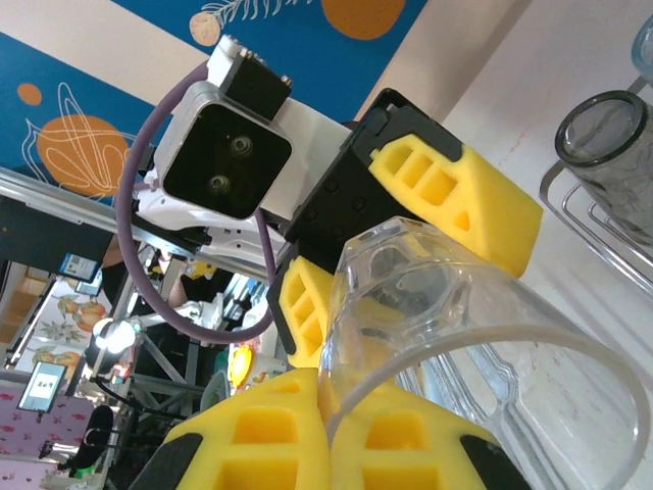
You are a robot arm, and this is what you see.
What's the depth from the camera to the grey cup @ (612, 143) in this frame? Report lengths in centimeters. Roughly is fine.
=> About 28 cm from the camera.
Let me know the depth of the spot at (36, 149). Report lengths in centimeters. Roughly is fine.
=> That's 71 cm.
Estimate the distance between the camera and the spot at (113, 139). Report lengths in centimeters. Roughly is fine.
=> Looks like 72 cm.
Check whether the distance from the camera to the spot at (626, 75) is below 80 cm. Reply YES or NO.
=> YES
